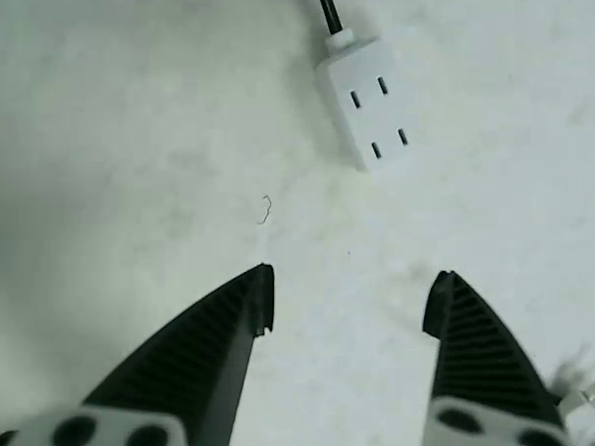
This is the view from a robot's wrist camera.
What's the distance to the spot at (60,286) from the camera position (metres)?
0.216 metres
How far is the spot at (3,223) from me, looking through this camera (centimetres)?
20.4 centimetres
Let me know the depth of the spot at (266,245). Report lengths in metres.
0.219 metres
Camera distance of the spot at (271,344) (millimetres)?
234 millimetres
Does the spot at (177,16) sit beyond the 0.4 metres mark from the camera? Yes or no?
no
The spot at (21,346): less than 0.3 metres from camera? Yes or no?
yes
